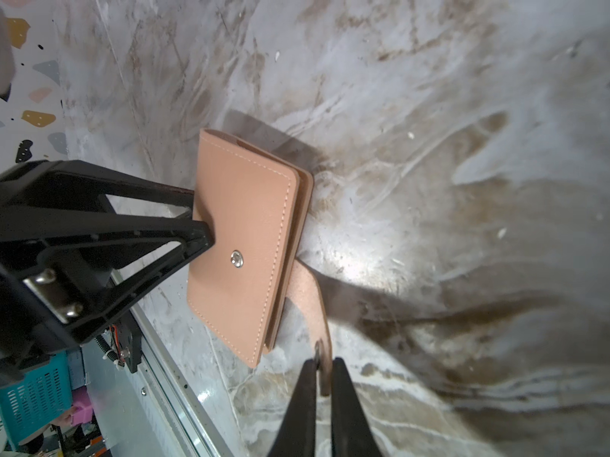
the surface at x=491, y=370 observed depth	7.8 centimetres.
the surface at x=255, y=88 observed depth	13.4 centimetres.
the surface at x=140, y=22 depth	21.5 centimetres.
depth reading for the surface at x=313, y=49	10.7 centimetres.
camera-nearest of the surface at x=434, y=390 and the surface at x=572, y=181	The surface at x=572, y=181.
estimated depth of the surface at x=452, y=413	8.8 centimetres.
